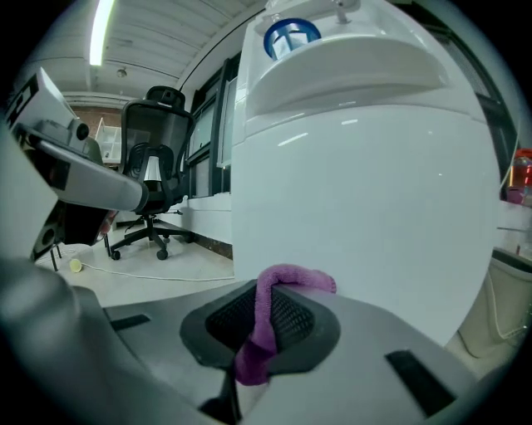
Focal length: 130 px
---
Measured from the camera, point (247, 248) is 5.8 inches away.
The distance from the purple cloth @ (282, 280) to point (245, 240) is 2.8 inches.
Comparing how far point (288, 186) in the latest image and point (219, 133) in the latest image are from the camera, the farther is point (219, 133) in the latest image.
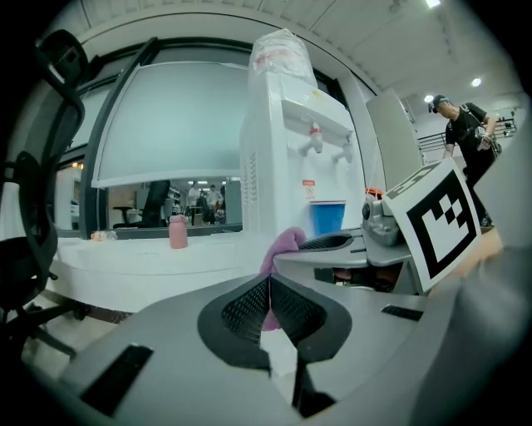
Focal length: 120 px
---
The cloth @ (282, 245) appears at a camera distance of 5.8 inches.
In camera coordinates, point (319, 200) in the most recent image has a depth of 10.5 inches.
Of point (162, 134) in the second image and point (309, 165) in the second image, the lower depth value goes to point (309, 165) in the second image.
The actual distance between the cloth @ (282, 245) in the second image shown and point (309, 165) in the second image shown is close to 7.8 inches.
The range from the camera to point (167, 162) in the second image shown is 26.1 inches.
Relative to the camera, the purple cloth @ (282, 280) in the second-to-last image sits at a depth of 3.7 inches.
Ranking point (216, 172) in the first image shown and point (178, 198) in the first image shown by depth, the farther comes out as point (216, 172) in the first image shown.
